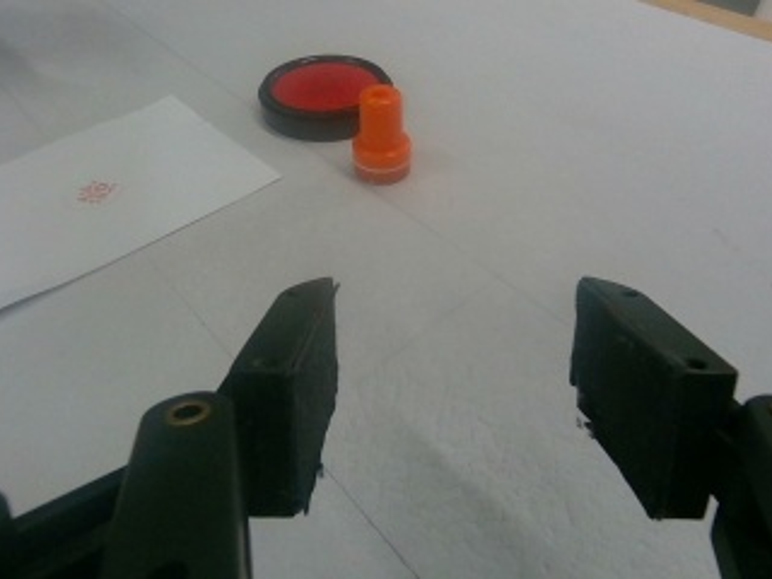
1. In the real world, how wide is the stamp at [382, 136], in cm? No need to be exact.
2
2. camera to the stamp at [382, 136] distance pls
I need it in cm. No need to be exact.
22
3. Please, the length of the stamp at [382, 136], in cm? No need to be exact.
4
